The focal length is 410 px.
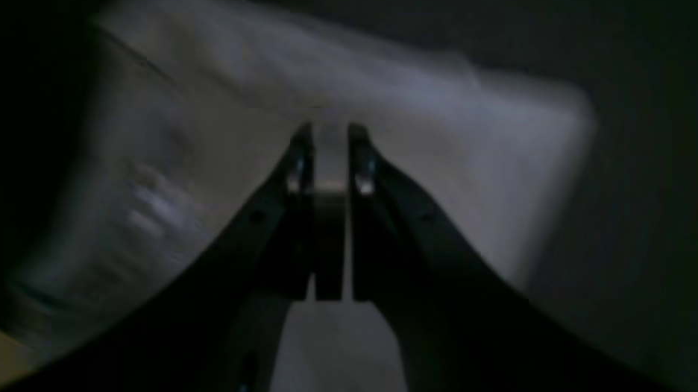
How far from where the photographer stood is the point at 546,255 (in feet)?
0.661

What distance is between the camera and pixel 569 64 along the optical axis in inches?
7.70

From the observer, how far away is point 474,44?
20.1 cm

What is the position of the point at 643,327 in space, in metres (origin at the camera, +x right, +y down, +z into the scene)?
(0.140, 0.062, 0.198)

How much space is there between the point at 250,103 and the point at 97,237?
0.391ft

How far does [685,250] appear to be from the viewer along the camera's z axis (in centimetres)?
19.4

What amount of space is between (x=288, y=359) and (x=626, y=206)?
184 millimetres

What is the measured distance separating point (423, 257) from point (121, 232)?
21.5cm

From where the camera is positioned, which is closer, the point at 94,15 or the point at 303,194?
the point at 303,194

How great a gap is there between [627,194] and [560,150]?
0.037m

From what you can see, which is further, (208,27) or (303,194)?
(208,27)

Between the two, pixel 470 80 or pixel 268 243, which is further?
pixel 470 80

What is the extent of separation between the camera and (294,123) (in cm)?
21.3

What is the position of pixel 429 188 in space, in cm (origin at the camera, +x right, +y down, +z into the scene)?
(4.0, -0.4, 20.6)

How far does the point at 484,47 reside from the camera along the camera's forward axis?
20.0 cm

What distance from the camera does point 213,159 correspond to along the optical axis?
0.722 ft

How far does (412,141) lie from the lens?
20.6cm

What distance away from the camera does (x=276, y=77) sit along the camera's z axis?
0.214 m

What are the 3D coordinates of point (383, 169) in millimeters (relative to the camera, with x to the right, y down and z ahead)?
(8, -6, 93)

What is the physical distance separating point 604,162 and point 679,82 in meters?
0.049

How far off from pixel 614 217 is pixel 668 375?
0.261 ft
